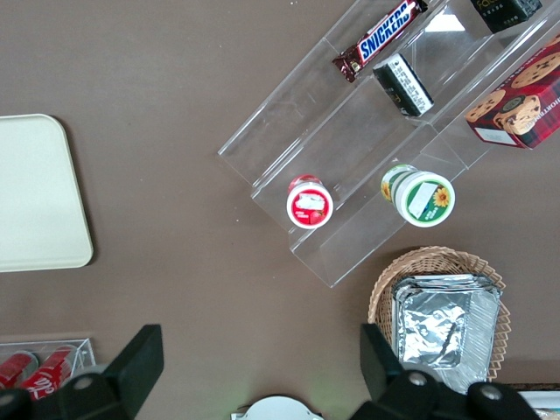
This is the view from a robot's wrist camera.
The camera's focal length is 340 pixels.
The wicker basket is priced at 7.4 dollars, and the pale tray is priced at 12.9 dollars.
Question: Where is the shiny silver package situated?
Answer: The shiny silver package is in the round wicker basket.

Question: Could you check if the point at (x=418, y=195) is closer to the camera than 200 mm? True or false?
Answer: false

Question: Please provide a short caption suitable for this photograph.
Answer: Assorted packaged goods are arranged in clear and woven holders on a brown surface.

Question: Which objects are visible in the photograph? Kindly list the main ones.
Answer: Clear tray, packaged snacks, small containers, wicker basket, foil package, pale tray, red cans

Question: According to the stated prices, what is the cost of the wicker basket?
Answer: 7.4 dollars

Question: In this picture, how far from the camera is the point at (x=309, y=201) (millimeters)?
Answer: 399 mm

